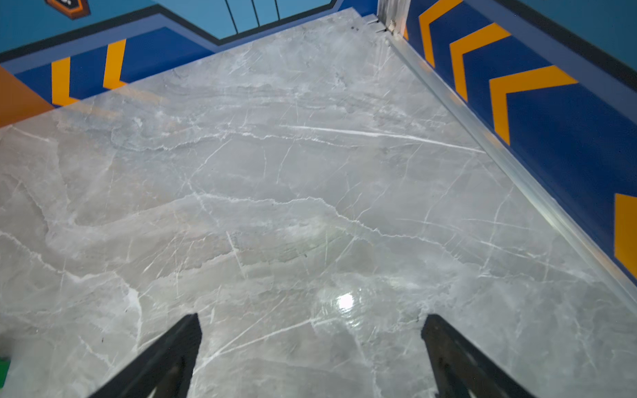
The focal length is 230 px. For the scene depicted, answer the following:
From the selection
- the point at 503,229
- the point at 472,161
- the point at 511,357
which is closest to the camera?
the point at 511,357

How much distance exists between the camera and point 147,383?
2.60 inches

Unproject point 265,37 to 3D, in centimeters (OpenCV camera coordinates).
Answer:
(-9.1, -25.7, 38.7)

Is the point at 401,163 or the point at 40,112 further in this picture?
the point at 40,112

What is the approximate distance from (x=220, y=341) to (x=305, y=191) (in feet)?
0.484

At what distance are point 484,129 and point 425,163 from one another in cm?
14.0

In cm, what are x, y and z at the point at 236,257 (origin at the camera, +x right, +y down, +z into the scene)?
(-8.0, 5.2, 22.2)

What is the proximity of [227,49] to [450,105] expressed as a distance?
1.157ft

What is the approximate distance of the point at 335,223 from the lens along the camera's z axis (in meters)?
0.228

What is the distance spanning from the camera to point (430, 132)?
0.876 ft

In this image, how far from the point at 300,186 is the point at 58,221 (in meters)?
0.286

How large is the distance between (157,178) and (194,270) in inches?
5.06

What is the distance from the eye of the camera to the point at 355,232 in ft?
0.731

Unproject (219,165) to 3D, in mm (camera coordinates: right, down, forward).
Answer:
(-119, -38, 273)

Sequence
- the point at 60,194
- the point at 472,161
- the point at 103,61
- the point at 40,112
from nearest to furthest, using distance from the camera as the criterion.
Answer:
the point at 472,161 → the point at 60,194 → the point at 103,61 → the point at 40,112

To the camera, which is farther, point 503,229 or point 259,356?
point 503,229

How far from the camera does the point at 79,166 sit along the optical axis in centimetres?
29.4

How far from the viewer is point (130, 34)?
1.073 ft

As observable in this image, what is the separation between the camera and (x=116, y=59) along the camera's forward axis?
343 mm

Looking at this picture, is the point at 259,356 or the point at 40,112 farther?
the point at 40,112

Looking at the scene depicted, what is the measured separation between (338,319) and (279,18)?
16.77 inches

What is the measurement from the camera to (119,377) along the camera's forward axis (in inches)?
2.45

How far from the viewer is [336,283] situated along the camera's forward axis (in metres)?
0.204
